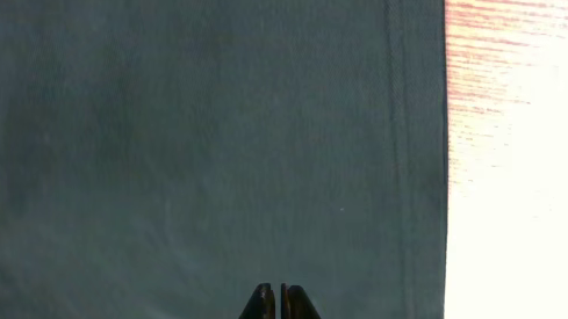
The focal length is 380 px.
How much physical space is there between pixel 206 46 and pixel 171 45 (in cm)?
1.5

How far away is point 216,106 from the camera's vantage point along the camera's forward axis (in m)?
0.165

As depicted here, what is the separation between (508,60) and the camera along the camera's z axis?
0.462 ft

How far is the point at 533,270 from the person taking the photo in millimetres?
176

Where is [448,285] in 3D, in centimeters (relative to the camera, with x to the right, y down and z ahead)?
(8.2, 6.3, 18.6)

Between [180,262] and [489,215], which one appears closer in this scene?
[489,215]

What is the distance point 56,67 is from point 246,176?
3.86 inches

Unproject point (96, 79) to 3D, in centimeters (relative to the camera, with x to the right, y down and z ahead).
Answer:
(-8.3, -3.6, 16.7)

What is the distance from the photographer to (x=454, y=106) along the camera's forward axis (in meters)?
0.151

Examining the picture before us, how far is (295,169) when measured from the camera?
0.172 m

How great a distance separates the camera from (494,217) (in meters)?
0.168

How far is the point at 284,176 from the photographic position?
0.174 meters

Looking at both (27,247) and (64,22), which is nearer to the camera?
(64,22)

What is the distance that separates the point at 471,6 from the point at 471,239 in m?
0.102

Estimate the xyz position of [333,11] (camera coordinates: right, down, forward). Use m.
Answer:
(0.019, -0.056, 0.143)

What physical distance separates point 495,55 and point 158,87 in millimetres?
137

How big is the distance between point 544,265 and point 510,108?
8.1cm

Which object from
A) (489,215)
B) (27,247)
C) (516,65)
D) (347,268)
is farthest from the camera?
(27,247)

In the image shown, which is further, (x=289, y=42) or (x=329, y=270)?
(x=329, y=270)

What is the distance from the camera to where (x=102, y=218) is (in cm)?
20.0

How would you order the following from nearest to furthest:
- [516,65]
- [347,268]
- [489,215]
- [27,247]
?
[516,65], [489,215], [347,268], [27,247]

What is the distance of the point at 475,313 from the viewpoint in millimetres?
191
